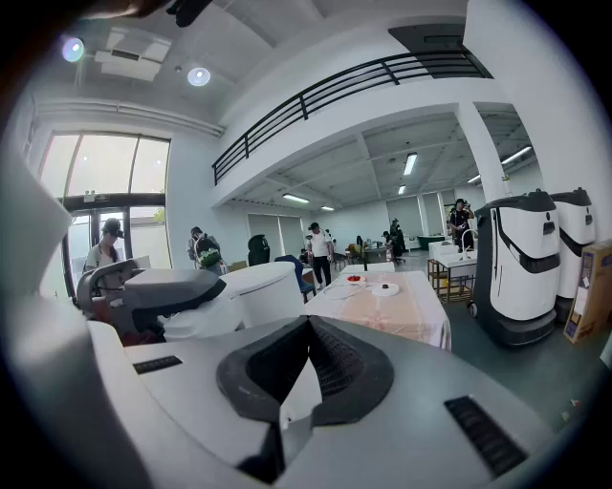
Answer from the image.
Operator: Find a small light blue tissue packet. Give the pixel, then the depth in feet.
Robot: I don't see the small light blue tissue packet anywhere in the frame.
Operator: Locate any table with one point.
Robot: column 392, row 310
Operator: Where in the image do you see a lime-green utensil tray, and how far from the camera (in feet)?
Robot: I can't see the lime-green utensil tray here.
Operator: Give the depth of the point at column 431, row 180 relative to the camera. (in feet) Reply in plain English.
Robot: Along the camera's viewing axis, the point at column 431, row 180 is 13.1 ft out.
Operator: quick check: the point at column 226, row 119 or the point at column 391, row 211 closer to cam? Reply in plain English.
Robot: Comparing the point at column 226, row 119 and the point at column 391, row 211, the smaller distance from the camera belongs to the point at column 226, row 119.
